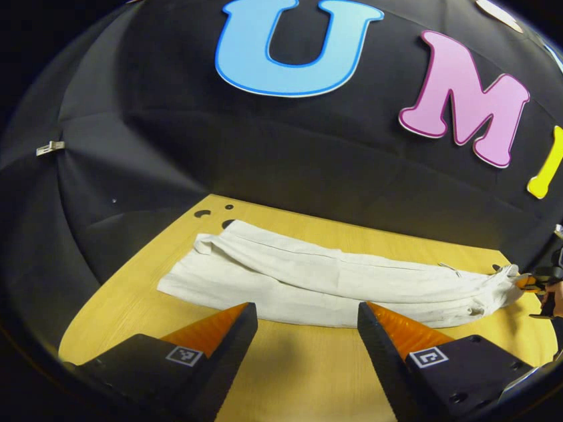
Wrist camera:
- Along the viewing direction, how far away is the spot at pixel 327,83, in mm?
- It's 321 millimetres away.
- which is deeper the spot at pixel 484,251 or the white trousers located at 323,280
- The spot at pixel 484,251 lies farther out.
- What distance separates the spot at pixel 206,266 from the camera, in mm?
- About 359 millimetres.
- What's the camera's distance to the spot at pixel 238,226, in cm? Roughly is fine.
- I'd say 49 centimetres.
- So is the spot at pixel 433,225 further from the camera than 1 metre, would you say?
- no
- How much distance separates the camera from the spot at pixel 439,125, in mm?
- Somewhere near 314 millimetres.
